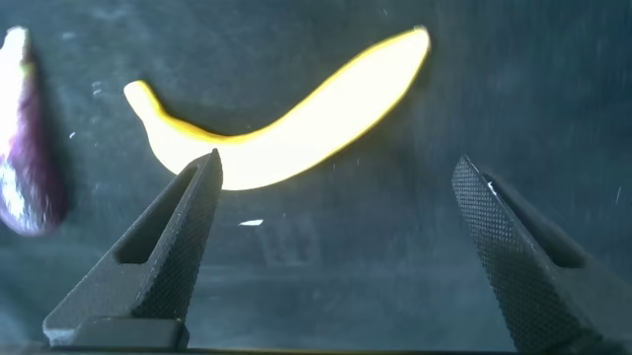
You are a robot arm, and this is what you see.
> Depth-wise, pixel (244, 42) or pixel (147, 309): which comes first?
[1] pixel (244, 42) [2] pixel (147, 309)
[2]
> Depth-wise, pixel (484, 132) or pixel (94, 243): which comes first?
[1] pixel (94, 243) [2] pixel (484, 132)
[2]
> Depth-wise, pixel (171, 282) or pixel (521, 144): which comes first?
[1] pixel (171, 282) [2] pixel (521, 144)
[1]
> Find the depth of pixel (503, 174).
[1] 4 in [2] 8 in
[2]
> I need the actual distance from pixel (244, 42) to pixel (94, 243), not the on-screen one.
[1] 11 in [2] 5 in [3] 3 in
[1]
